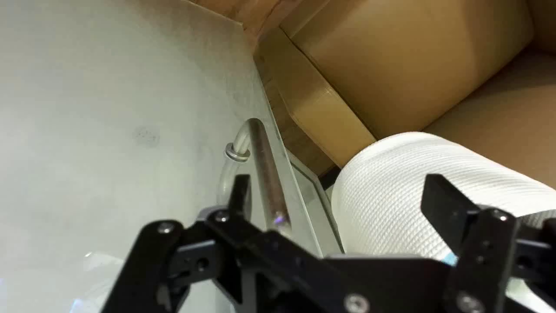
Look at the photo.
Q: Which is more close to camera, pixel (506, 251) or pixel (322, 133)? Reply in plain English.
A: The closer one is pixel (506, 251).
Q: Estimate the camera's range to pixel (339, 150). Reply in plain English.
A: 29.0 inches.
Q: How far into the scene is pixel (132, 261), counting from the camera? Reply in plain English.
A: About 3.6 inches from the camera.
Q: How much is the distance from pixel (322, 133) to pixel (354, 170)? Reply in plain English.
A: The distance is about 4.3 inches.
